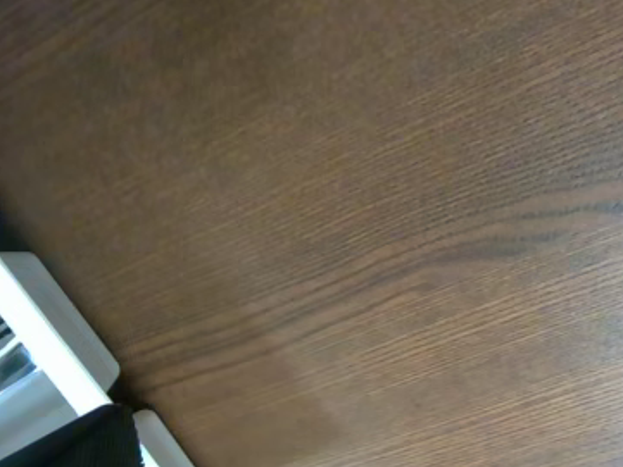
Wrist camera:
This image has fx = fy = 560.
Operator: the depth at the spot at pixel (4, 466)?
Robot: about 77 millimeters
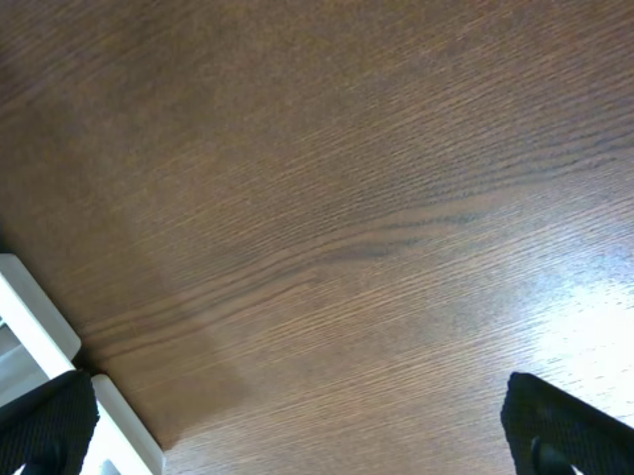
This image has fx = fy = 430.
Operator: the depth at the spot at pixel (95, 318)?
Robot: about 286 millimeters
